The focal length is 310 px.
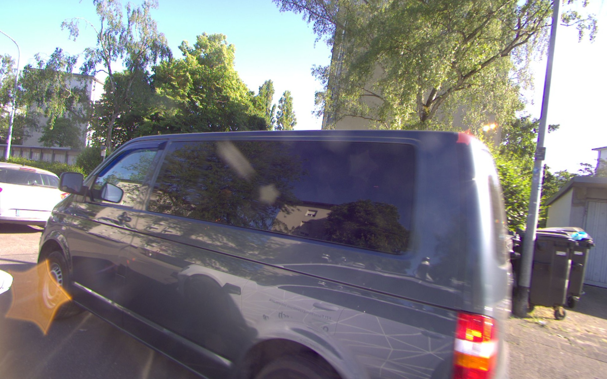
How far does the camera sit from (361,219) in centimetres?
161

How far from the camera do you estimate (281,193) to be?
6.27 feet

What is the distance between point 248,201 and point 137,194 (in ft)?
3.50

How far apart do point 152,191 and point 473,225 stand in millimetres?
2287

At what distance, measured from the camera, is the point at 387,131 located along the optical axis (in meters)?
1.66

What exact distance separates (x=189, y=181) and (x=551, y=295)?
5.58 metres

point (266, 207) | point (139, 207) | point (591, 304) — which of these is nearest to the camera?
point (266, 207)

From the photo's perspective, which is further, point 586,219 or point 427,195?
point 586,219

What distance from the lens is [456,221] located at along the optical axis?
4.31 feet

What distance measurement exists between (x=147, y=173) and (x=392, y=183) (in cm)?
196

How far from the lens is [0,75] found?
38374 millimetres

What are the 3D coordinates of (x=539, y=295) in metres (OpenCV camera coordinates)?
(3.70, 1.48, 4.93)

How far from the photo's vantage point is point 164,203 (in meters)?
2.46

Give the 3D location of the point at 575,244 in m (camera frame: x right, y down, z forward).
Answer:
(4.07, 0.68, 4.69)

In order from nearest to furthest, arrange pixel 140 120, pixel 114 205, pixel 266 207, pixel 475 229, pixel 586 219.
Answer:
pixel 475 229
pixel 266 207
pixel 114 205
pixel 586 219
pixel 140 120

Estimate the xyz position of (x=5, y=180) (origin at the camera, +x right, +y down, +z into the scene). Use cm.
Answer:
(-600, -35, 625)

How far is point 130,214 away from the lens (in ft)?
8.33

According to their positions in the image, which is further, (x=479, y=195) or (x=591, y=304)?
(x=591, y=304)

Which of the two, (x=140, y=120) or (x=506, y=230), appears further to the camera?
(x=140, y=120)

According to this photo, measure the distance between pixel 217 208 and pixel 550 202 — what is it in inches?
566

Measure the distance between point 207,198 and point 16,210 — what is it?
6.08 metres

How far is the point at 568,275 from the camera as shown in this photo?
4.81 m

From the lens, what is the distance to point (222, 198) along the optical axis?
8.97 feet
